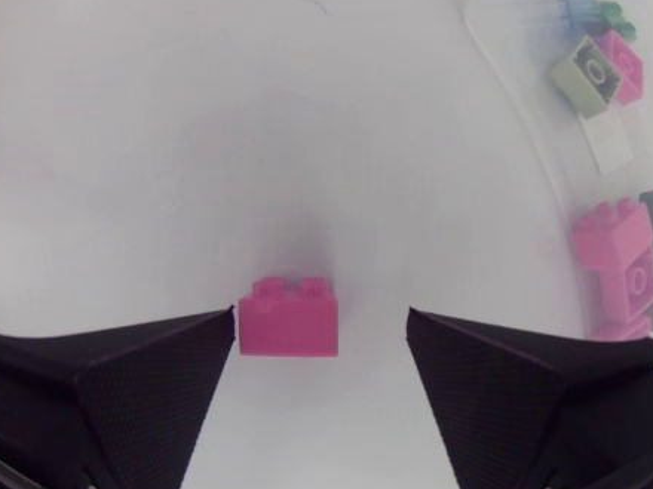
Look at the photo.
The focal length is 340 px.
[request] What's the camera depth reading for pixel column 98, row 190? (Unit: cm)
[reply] 13.3
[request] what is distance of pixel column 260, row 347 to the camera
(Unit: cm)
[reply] 10.2
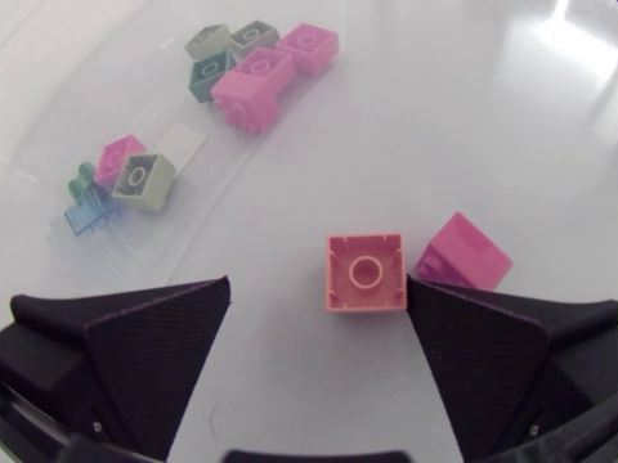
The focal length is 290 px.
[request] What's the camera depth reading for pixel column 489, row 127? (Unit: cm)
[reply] 14.6
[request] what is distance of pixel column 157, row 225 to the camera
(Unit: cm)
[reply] 16.9
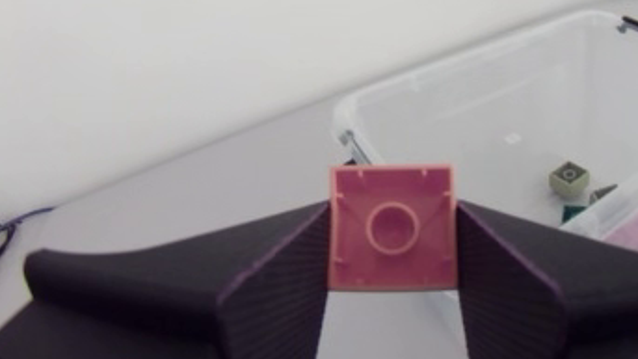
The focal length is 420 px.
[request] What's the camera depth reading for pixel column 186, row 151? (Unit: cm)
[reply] 65.7
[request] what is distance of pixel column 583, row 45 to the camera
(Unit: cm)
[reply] 32.7
